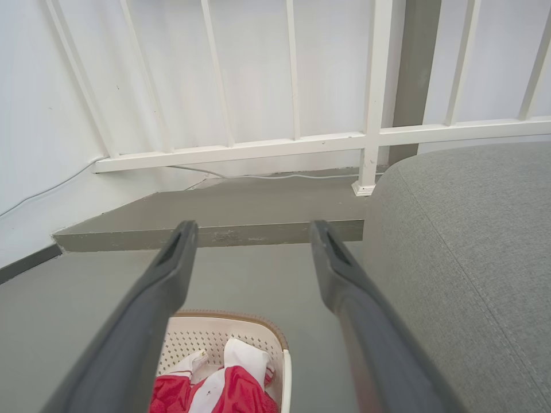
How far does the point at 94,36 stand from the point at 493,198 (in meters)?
0.977

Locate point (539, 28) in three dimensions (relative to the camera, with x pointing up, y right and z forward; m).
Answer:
(0.434, 0.644, 0.708)

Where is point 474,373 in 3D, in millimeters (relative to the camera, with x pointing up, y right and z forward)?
(-140, 167, 248)

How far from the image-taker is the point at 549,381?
0.198 m

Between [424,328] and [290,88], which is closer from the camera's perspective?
[424,328]

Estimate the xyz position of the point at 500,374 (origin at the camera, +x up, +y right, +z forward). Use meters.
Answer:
(-0.130, 0.174, 0.228)

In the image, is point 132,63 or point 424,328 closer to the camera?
point 424,328

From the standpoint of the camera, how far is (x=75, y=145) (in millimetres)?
792

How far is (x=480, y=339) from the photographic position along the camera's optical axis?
0.837 ft

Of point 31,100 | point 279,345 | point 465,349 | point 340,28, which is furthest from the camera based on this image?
point 340,28

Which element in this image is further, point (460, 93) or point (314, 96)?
point (314, 96)

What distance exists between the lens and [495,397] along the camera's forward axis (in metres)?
0.225

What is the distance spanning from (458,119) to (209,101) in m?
0.759

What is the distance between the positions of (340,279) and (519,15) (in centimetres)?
96.2

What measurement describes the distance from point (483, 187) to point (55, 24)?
0.966m

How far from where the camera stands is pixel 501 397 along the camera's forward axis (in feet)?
0.724

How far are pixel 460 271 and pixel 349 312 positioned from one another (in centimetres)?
28.1

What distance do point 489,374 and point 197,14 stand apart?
1.009 meters

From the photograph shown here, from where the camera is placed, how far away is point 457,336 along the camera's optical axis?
276 millimetres

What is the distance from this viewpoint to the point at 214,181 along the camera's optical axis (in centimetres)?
105.6

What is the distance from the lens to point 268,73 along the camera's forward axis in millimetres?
918

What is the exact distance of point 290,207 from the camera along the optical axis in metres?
0.850

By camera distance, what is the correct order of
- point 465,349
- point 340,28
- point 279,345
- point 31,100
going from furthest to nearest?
point 340,28
point 31,100
point 279,345
point 465,349
